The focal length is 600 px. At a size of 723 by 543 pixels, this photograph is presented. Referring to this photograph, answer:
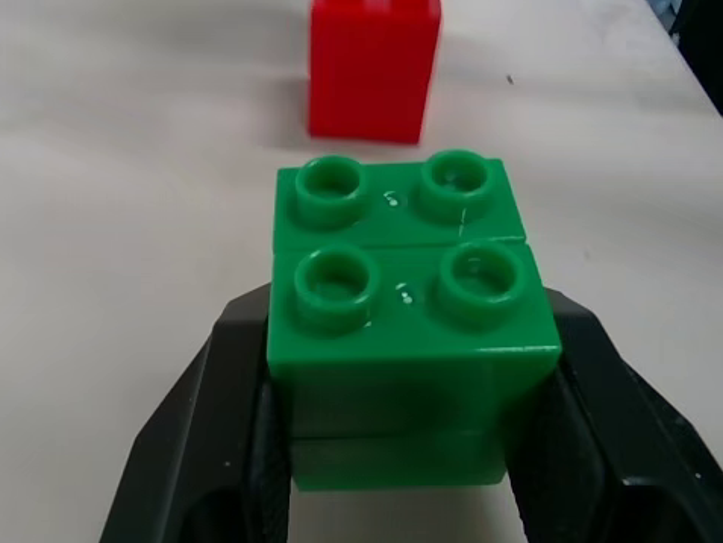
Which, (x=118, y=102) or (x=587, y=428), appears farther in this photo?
(x=118, y=102)

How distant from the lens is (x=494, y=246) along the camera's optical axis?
0.243ft

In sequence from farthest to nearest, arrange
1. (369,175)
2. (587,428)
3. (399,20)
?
(399,20) > (369,175) > (587,428)

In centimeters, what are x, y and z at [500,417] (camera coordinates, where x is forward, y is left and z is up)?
(7.8, -1.8, -1.9)

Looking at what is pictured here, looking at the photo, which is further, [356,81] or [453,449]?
[356,81]

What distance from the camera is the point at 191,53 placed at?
0.180 m

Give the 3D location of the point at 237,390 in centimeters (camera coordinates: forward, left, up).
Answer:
(6.7, 1.4, -1.3)

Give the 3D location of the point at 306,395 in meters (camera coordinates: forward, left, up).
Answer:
(0.072, 0.007, -0.015)

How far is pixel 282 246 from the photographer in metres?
0.080

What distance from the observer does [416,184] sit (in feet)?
0.285

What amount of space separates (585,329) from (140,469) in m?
0.056

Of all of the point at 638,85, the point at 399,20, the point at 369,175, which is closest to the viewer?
the point at 369,175

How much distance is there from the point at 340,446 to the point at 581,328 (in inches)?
1.40

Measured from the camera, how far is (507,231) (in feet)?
0.266

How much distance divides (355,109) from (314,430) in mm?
99

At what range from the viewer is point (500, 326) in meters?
0.071

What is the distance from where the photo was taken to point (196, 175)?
14.7cm

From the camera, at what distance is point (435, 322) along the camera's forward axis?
0.071 metres

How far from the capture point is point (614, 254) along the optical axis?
0.460 ft

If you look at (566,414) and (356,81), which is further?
(356,81)

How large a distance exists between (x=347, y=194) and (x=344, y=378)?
0.029 meters

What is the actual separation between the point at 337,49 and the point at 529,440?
0.334 ft
